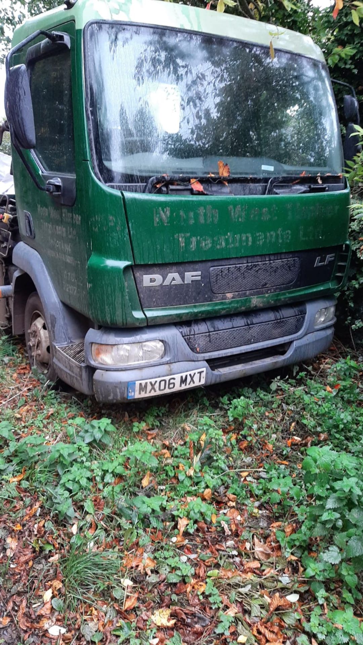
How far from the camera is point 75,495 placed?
281cm

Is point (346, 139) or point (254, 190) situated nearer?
point (254, 190)

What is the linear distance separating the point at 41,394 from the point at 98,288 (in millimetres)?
1438

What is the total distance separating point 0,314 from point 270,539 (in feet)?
11.5

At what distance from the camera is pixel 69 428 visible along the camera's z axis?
125 inches

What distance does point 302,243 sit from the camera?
3.42m

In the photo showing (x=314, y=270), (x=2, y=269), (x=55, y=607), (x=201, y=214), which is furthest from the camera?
(x=2, y=269)

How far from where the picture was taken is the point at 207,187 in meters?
2.99

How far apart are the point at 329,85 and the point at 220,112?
1.16 m

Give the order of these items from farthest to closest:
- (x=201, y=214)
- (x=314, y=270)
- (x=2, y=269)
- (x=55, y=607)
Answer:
(x=2, y=269) > (x=314, y=270) > (x=201, y=214) > (x=55, y=607)

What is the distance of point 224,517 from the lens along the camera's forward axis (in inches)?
106

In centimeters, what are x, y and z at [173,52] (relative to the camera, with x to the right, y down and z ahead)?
(-5, -165, 293)

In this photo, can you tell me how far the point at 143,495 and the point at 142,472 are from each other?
0.65 feet

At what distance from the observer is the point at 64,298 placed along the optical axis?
3.40 m

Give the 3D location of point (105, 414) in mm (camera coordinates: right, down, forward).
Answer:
(-567, 684, 3559)

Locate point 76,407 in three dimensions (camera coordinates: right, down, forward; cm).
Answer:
(-81, 65, 367)

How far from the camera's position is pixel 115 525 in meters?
2.63

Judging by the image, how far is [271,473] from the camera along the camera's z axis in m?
2.98

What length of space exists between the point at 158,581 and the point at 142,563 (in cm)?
12

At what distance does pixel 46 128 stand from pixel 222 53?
1283 mm

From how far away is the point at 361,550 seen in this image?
6.77 ft

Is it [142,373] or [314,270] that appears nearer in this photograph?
[142,373]
